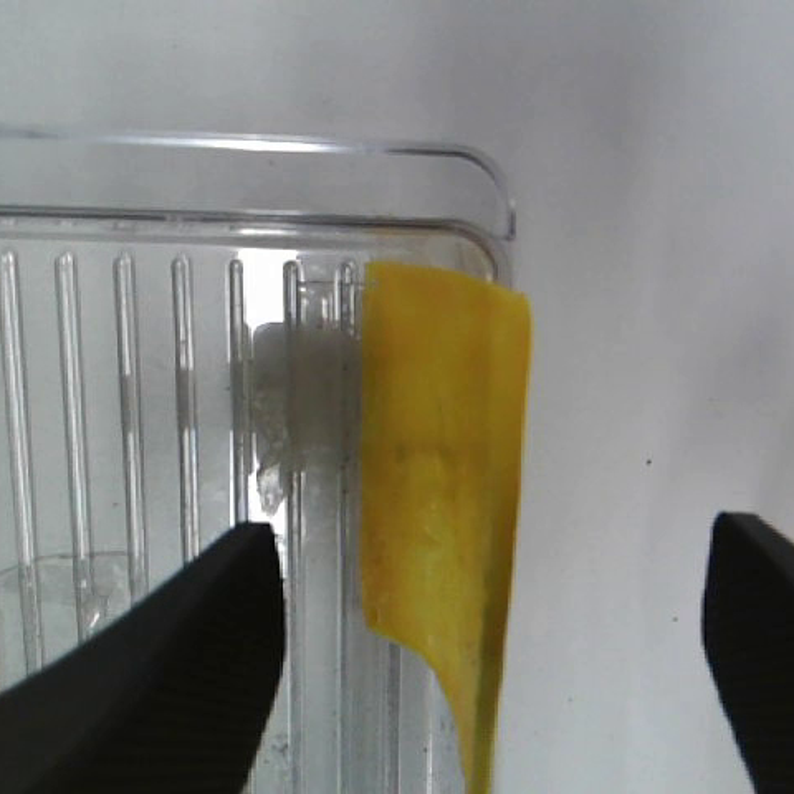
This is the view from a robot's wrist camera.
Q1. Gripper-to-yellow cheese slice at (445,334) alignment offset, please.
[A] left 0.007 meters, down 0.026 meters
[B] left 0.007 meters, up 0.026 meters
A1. [B] left 0.007 meters, up 0.026 meters

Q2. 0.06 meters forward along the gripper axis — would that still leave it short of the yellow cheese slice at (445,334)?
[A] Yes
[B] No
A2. [B] No

